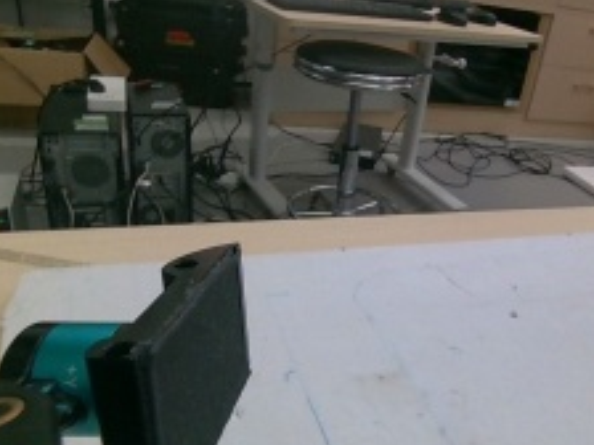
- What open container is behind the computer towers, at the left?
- Box
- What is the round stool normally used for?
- Sitting on
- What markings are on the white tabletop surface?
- Faint blue lines
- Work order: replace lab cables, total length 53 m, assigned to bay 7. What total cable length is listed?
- 53 m
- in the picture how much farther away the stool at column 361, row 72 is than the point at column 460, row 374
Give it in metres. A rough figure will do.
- The distance from the camera to the stool at column 361, row 72 minus the distance to the point at column 460, row 374 comes out to 1.1 m.
